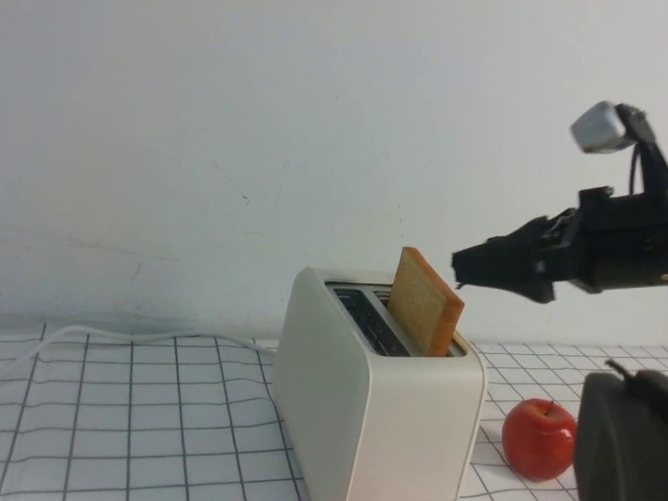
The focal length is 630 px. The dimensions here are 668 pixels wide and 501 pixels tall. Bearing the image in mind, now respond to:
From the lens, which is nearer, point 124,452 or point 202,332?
point 124,452

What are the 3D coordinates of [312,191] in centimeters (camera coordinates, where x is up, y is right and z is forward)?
(7.5, -2.6, 79.1)

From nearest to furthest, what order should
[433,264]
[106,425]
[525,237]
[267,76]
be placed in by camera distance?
1. [525,237]
2. [106,425]
3. [267,76]
4. [433,264]

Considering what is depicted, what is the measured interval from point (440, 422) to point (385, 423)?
0.05 m

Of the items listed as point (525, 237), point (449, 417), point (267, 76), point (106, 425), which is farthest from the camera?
point (267, 76)

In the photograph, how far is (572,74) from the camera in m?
0.83

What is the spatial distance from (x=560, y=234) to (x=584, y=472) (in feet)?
1.13

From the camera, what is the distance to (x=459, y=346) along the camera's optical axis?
536 millimetres

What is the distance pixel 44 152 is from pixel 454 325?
0.47 meters

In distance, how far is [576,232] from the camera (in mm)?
415

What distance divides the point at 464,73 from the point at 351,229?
0.24 m

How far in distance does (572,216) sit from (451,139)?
40.5 cm

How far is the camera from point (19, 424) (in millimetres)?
591

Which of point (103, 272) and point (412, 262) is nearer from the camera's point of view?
point (412, 262)

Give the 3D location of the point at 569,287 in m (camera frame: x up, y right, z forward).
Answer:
(-0.059, 0.370, 0.965)

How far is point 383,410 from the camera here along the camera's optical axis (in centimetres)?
49.1

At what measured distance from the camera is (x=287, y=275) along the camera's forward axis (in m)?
0.83

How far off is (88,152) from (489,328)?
0.61 m

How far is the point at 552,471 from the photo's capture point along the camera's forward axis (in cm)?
63.0

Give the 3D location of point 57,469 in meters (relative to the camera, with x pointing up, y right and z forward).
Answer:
(-0.184, -0.231, 0.547)

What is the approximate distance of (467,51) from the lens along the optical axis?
77.0 centimetres

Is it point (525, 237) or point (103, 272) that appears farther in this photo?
point (103, 272)

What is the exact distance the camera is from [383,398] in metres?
0.49
